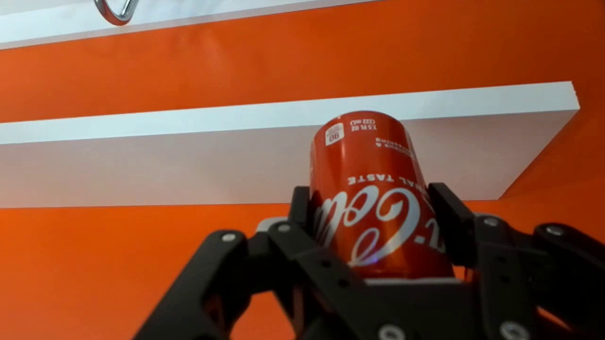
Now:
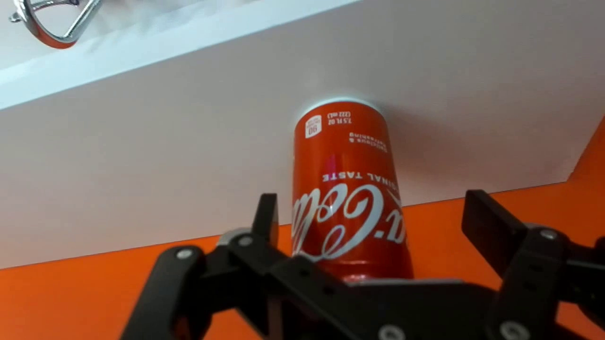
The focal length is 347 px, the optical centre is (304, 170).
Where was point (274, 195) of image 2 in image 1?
on the gripper
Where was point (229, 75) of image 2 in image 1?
[307, 136]
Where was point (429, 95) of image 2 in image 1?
[418, 156]
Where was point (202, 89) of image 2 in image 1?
[289, 140]
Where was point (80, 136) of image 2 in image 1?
[199, 149]
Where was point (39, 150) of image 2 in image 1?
[167, 152]
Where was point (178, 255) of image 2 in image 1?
on the gripper
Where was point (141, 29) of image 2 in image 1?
out of view
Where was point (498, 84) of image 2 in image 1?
[458, 156]
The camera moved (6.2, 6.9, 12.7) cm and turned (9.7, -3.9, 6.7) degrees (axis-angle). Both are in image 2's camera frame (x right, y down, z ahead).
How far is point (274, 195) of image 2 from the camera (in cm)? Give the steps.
Same point in image 1: it moves with the camera, so can't triangulate
Estimated depth ≈ 15.2 cm
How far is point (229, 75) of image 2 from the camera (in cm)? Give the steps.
Same point in image 1: (307, 136)
Lens distortion: small
Without the rotation = (307, 136) rotated by (-9.7, 3.9, -6.7) degrees = (330, 193)
Disparity in y = 193 − 75 = 118 px
Pixels from centre = 193 − 170 = 23 px
Depth = (focal length × move down − pixels from centre × move ahead) ÷ disparity = (347 × 6.9 − 23 × 12.7) ÷ 118 = (2394.3 − 292.1) ÷ 118 = 2102.2 ÷ 118 = 17.8 cm
